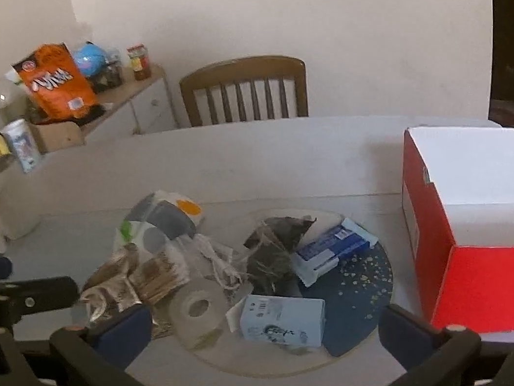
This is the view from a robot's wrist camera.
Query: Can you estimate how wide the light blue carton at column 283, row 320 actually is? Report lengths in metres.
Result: 0.040 metres
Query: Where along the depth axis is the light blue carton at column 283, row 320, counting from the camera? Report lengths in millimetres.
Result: 292 millimetres
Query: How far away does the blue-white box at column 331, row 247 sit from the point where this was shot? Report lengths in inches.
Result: 14.6 inches
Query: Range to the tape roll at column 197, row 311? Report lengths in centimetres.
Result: 34.2 centimetres
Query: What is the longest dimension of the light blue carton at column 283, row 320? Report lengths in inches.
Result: 2.7 inches
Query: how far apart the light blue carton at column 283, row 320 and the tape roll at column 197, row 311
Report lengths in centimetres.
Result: 9.5 centimetres
